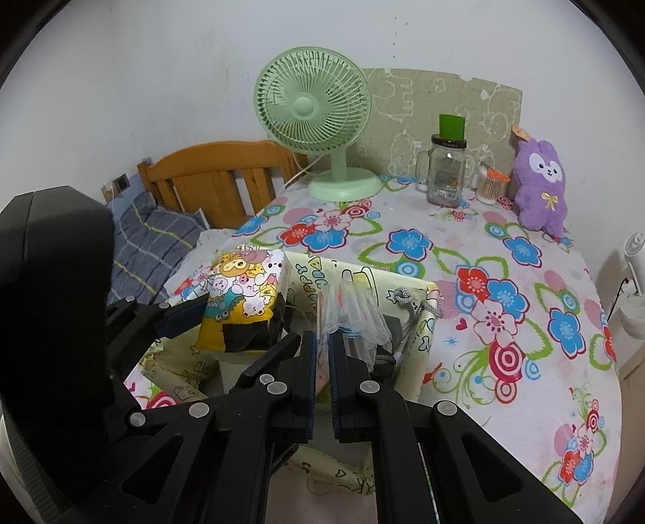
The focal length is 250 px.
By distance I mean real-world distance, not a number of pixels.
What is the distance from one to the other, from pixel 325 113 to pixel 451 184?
0.269 metres

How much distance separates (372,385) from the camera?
0.080 metres

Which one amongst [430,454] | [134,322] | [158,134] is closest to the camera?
[430,454]

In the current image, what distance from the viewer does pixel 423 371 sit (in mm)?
133

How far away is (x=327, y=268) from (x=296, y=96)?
0.318m

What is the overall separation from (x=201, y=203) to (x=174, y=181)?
0.637 ft

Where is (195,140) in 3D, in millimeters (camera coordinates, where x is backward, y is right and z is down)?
(-752, -474, -516)

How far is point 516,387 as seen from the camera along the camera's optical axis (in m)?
0.181

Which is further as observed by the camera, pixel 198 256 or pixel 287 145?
pixel 198 256

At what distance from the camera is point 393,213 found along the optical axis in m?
0.449

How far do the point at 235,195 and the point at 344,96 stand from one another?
630 millimetres

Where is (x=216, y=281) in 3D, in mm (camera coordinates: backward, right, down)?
(-158, -70, 4)

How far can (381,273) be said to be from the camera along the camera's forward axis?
194 mm

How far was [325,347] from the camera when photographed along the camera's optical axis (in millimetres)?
136

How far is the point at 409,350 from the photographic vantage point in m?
0.158

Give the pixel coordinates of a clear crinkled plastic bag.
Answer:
[354, 309]

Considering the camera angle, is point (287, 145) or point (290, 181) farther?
point (290, 181)

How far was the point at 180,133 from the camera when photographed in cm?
75.2
